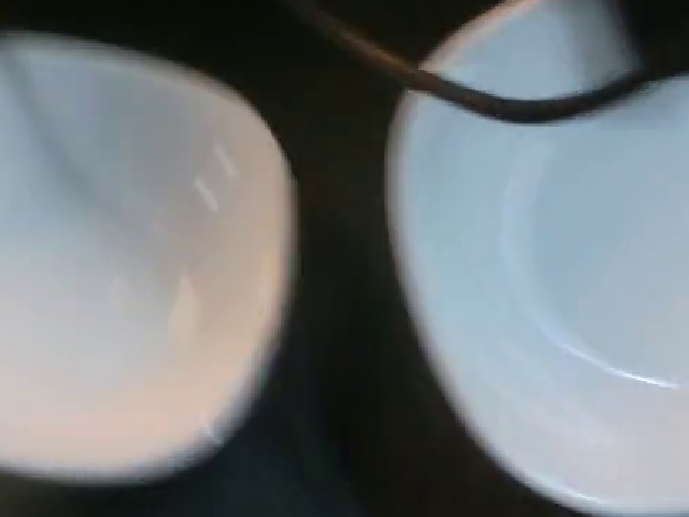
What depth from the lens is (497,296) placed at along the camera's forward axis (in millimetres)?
344

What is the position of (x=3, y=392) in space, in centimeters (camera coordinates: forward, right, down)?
(37.0, -9.9, 3.9)

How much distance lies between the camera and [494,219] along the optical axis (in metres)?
0.348

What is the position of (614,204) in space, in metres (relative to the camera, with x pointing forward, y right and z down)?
(0.363, 0.074, -0.014)

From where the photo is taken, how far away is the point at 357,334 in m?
0.392

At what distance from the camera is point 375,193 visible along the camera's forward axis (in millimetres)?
414

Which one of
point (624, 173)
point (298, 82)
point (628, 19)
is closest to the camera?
point (628, 19)

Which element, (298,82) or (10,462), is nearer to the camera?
(10,462)

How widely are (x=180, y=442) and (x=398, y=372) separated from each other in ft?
0.245

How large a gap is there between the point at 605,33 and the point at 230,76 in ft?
0.518

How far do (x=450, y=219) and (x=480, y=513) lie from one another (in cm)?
9.1

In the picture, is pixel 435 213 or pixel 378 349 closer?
pixel 435 213

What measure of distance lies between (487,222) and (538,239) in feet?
0.059

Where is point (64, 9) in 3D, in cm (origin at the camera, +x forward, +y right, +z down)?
(44.0, -9.5, -8.4)

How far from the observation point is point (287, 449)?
14.81 inches

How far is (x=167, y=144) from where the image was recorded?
1.289ft

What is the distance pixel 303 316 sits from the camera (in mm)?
394

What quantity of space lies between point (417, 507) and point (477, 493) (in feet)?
0.059

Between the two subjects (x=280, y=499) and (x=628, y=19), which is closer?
(x=628, y=19)

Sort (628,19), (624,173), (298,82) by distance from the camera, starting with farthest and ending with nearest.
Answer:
(298,82) → (624,173) → (628,19)

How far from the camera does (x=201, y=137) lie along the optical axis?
0.388m

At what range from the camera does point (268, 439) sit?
377mm

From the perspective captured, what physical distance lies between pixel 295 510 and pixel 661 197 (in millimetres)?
134
